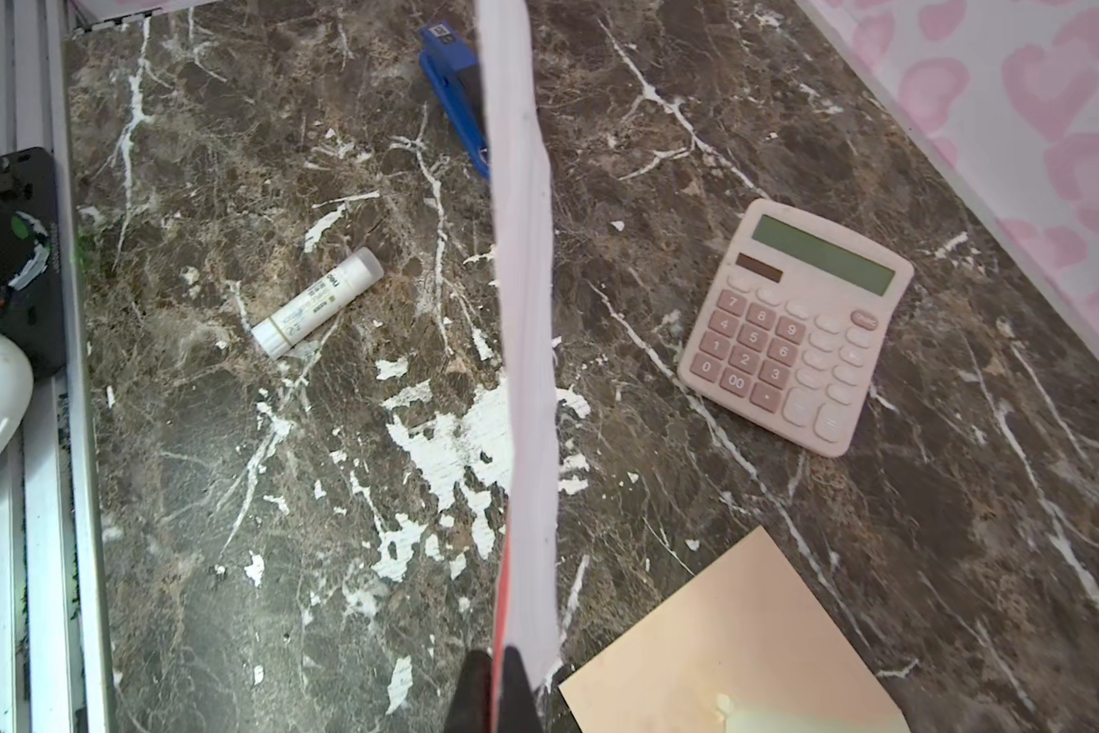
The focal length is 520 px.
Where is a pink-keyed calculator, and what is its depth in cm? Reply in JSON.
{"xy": [805, 288], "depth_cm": 37.9}
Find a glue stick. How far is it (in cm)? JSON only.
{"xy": [345, 282], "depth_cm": 37.9}
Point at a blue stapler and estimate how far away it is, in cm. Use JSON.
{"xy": [448, 63], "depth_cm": 43.3}
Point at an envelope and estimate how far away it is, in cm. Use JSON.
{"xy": [733, 696], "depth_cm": 30.3}
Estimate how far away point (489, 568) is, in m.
0.33
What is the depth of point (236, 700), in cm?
30.1
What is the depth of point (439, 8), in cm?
52.3
